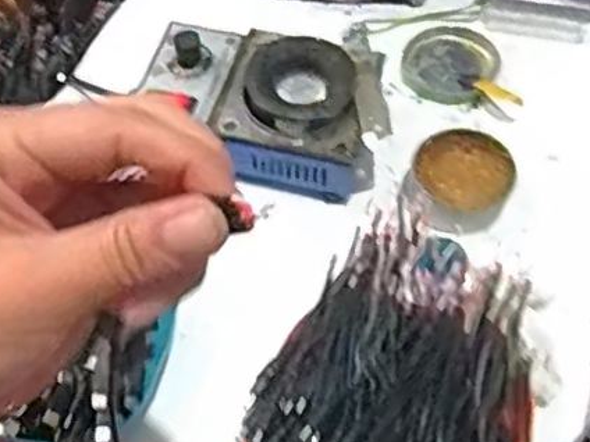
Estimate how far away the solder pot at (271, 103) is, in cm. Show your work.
Edge pixels: (139, 87), (364, 140)
True span: about 14.9 cm
Apparent span = sqrt((364 - 139)^2 + (140 - 87)^2) = 231 px
Focal length: about 840 px
Distance = focal length * true span / apparent span = 840 * 14.9 / 231 = 54.2 cm
